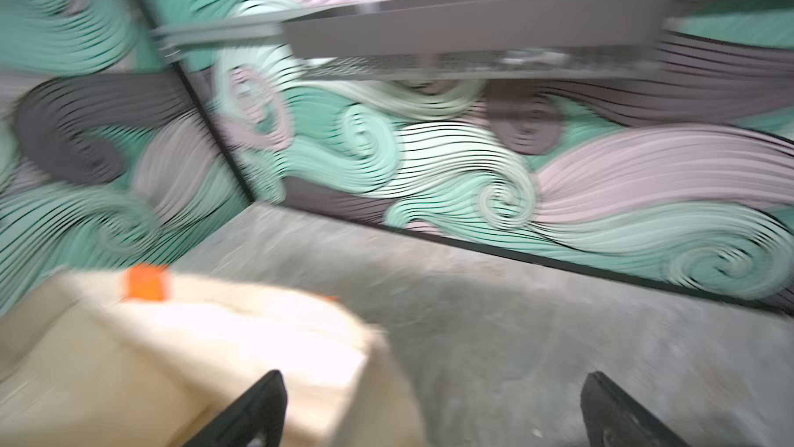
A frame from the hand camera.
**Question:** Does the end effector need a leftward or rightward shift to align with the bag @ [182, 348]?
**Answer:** Left.

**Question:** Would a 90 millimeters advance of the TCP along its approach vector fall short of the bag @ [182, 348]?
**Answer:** Yep.

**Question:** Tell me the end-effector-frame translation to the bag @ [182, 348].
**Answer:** 211 millimeters left, 115 millimeters down, 116 millimeters forward.

